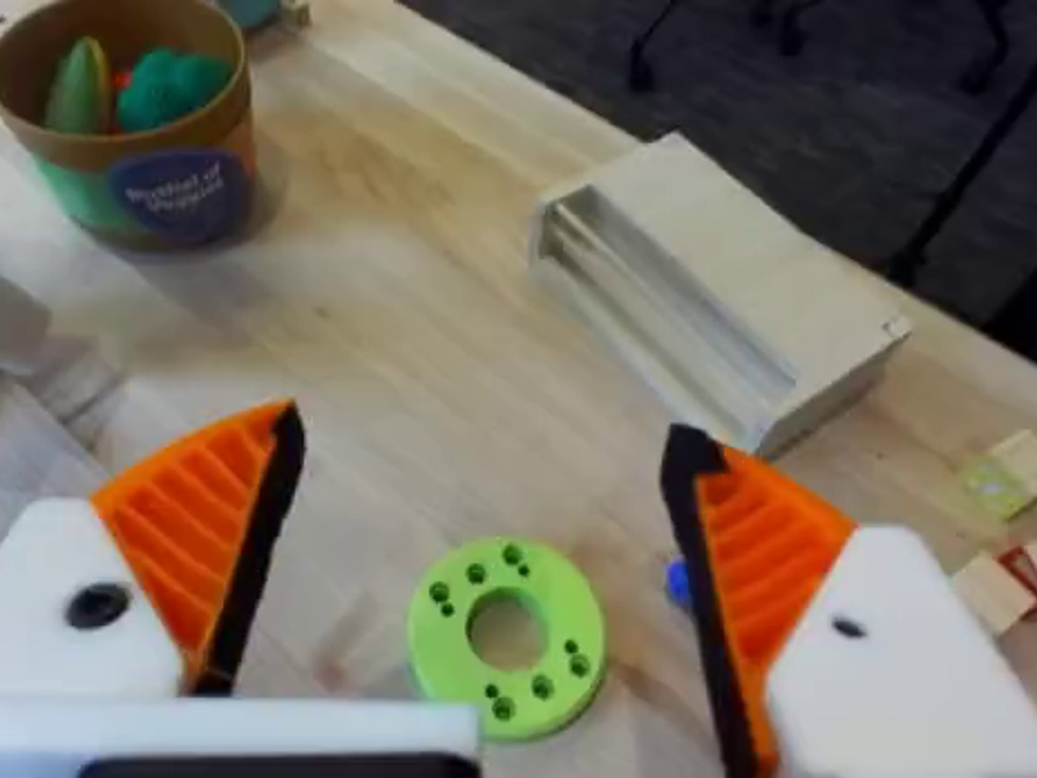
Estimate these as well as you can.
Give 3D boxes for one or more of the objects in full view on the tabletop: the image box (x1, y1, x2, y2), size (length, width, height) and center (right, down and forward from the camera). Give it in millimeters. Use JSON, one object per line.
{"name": "green plastic ring", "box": [407, 537, 606, 740], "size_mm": [86, 81, 20], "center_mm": [-5, 112, 367]}
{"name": "white wooden box", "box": [530, 134, 910, 456], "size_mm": [187, 111, 53], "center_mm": [106, -52, 471]}

